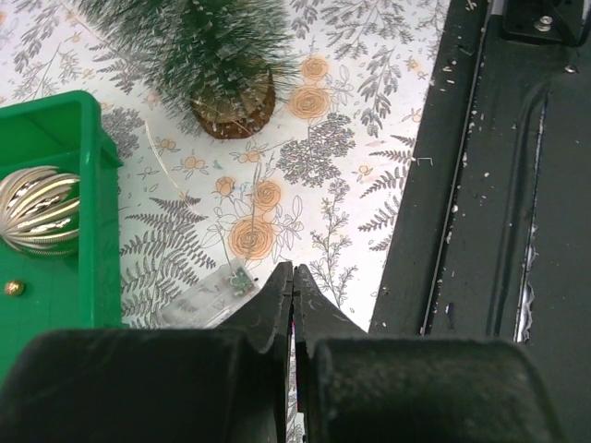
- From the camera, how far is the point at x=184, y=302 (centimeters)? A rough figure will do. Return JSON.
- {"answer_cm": 30}
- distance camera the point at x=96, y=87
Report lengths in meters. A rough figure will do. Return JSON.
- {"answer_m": 0.39}
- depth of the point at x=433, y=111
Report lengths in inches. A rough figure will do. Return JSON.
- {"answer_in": 13}
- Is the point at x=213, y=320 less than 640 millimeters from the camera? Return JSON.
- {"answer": true}
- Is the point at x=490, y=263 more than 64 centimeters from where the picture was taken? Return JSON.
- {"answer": false}
